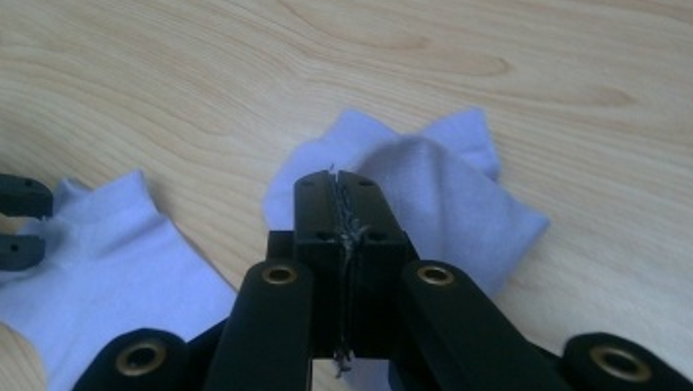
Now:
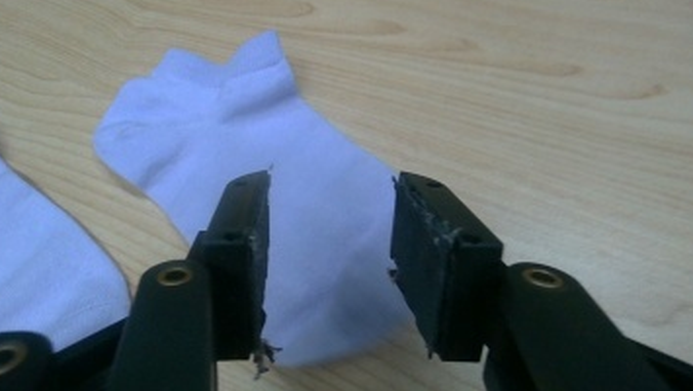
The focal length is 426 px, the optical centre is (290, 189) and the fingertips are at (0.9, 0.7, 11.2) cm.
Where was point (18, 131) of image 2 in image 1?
[185, 190]
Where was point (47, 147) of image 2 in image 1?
[214, 212]
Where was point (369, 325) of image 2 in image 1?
out of view
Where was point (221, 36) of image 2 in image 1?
[398, 95]
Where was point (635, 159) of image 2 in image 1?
out of view
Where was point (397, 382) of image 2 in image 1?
out of view
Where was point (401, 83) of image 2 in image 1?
[631, 175]
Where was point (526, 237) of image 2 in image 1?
out of view
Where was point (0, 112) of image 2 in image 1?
[168, 166]
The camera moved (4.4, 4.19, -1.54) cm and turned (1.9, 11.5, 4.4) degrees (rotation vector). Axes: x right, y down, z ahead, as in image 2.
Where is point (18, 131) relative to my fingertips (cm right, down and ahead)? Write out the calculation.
In image 1: (185, 190)
Lens distortion: small
Corrected for the turn = (185, 190) rotated by (-1.9, -11.5, -4.4) degrees = (89, 217)
Disparity in y = 217 - 131 = 86 px
Pixels from centre = 217 - 189 = 28 px
Depth = (focal length × move down - pixels from centre × move ahead) / disparity = (426 × 4.19 - 28 × (-1.54)) / 86 = (1784.94 - (-43.12)) / 86 = 1828.06 / 86 = 21.3 cm
Right of the camera ≈ -13.8 cm
Down from the camera ≈ -2.9 cm
Offset = (right, down, depth) - fingertips = (-13.8, -2.9, 21.3) - (0.9, 0.7, 11.2) = (-14.7, -3.6, 10.1) cm
If I closed now, would that point be between the fingertips? no
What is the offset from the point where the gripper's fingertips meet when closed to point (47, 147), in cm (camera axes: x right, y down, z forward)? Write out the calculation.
In image 1: (214, 212)
Lens distortion: small
Corrected for the turn = (214, 212) rotated by (-1.9, -11.5, -4.4) degrees = (124, 238)
Disparity in y = 238 - 147 = 91 px
Pixels from centre = 238 - 189 = 49 px
Depth = (focal length × move down - pixels from centre × move ahead) / disparity = (426 × 4.19 - 49 × (-1.54)) / 91 = (1784.94 - (-75.46)) / 91 = 1860.4 / 91 = 20.4 cm
Right of the camera = (x - centre x) × depth / focal length = (47 - 290) × 20.4 / 426 = -11.6 cm
Down from the camera = (y - centre y) × depth / focal length = (147 - 189) × 20.4 / 426 = -2.0 cm
Offset = (right, down, depth) - fingertips = (-11.6, -2.0, 20.4) - (0.9, 0.7, 11.2) = (-12.5, -2.7, 9.2) cm
If I closed now, would that point be between the fingertips? no
